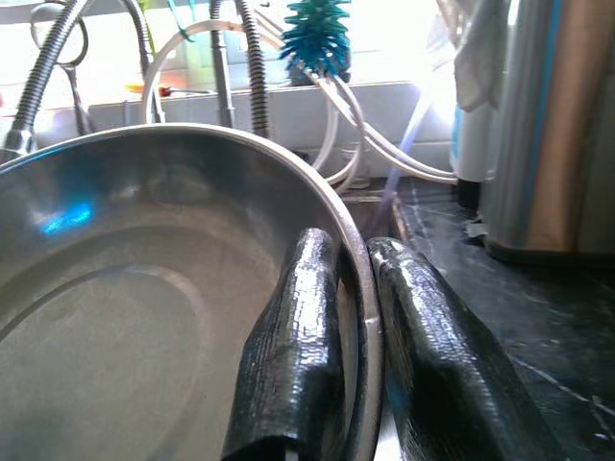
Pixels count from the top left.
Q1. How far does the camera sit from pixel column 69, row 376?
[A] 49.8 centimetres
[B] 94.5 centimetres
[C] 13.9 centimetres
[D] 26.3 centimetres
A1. C

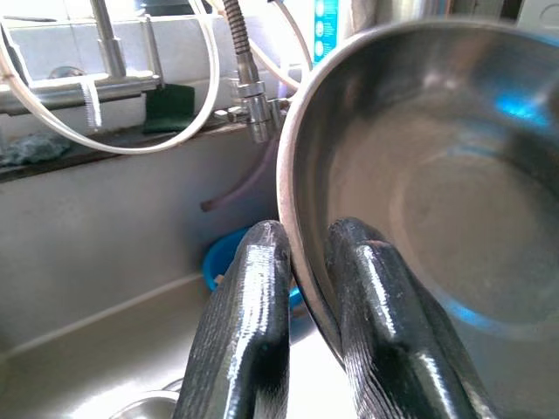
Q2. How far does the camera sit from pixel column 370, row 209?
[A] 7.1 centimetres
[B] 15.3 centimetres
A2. B

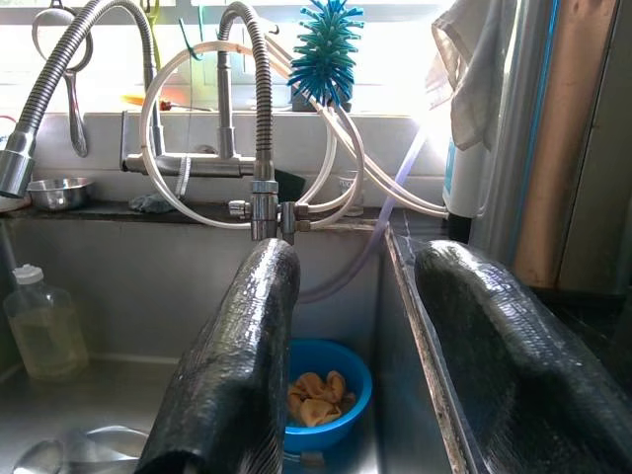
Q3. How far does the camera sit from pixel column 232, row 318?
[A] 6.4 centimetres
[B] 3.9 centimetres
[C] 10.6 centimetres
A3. A

